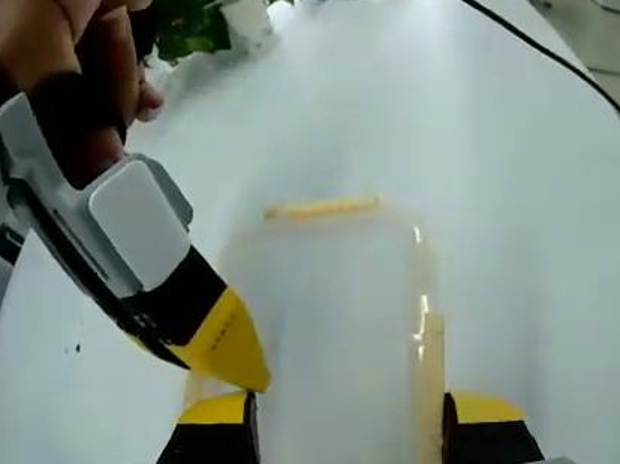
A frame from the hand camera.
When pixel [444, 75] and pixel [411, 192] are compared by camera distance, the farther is pixel [444, 75].
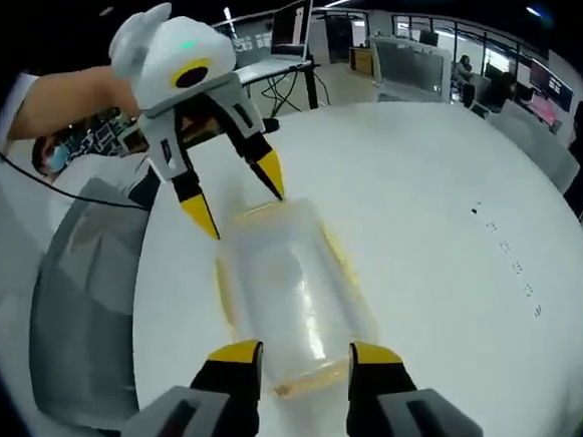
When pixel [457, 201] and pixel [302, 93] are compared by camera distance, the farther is pixel [302, 93].
